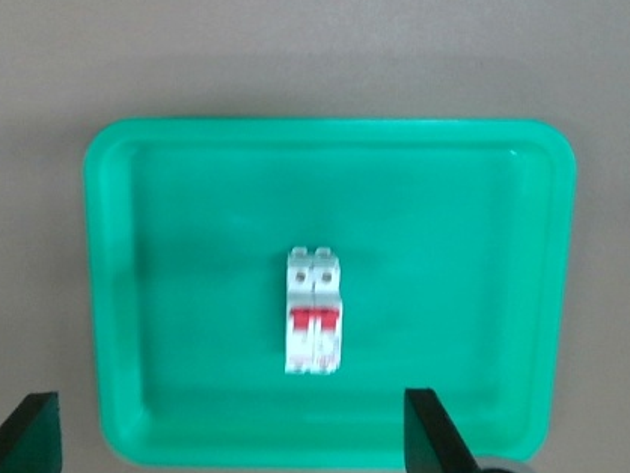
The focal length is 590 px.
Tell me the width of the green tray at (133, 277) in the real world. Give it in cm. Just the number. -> 33.4
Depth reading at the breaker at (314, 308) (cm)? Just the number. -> 37.3
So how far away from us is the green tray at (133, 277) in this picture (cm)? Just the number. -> 43.7
